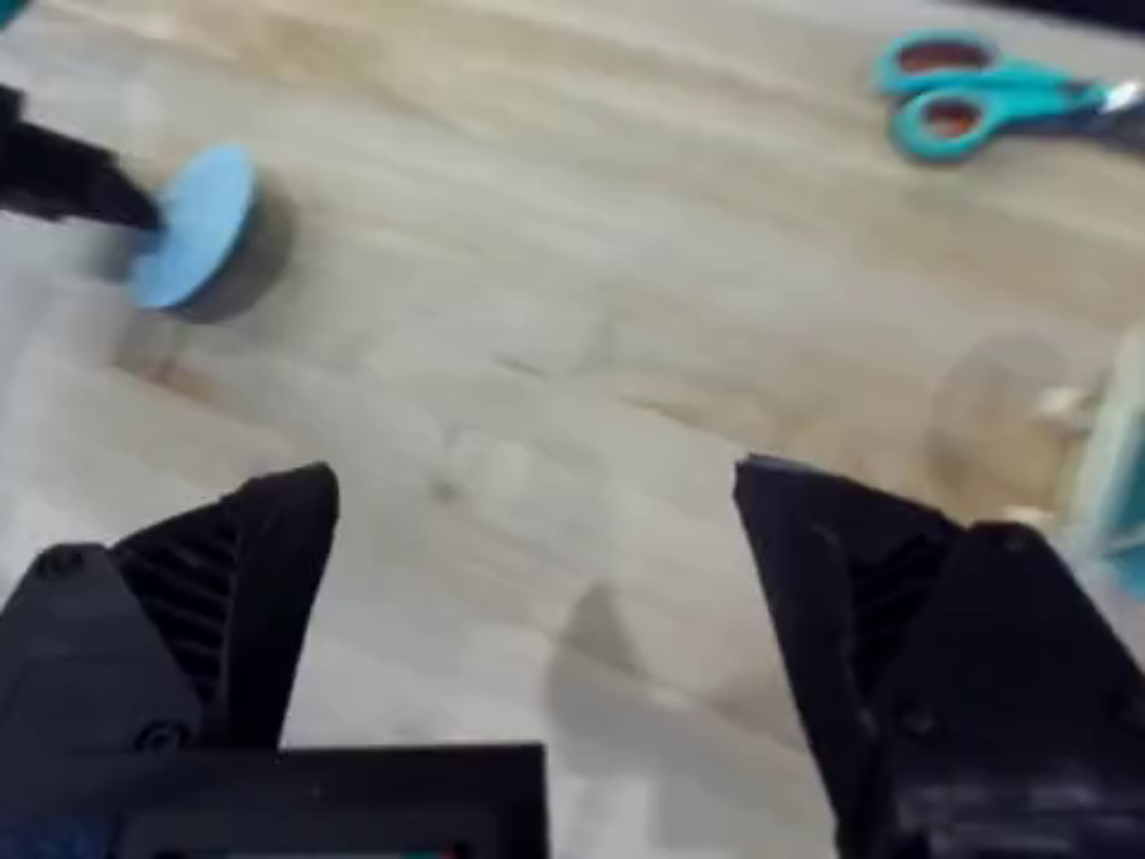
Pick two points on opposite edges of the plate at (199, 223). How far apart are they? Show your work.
Actual size ≈ 11.4 cm
Opposite edges: (162, 308), (228, 145)
Size in pixels = √((228 − 162)² + (308 − 145)²) = 176 px
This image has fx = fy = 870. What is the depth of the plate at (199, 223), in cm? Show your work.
Distance from the camera = focal length × actual size / size in pixels = 870 × 11.4 / 176 = 56.4 cm
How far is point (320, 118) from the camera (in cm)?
57.7
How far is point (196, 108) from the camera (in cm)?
59.5
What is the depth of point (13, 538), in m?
0.527
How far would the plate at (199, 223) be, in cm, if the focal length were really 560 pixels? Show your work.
Distance from the camera = focal length × actual size / size in pixels = 560 × 11.4 / 176 = 36.3 cm
